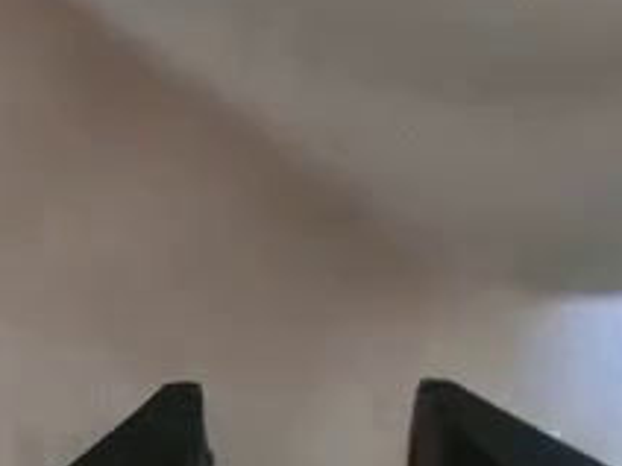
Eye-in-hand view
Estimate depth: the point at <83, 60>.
Approximately 6.4 in.
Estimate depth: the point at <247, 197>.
Approximately 6.0 in.
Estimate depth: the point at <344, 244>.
Approximately 5.9 in.
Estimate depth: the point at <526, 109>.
Approximately 6.4 in.
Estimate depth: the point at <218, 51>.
Approximately 6.4 in.
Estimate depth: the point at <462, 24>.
Approximately 6.4 in.
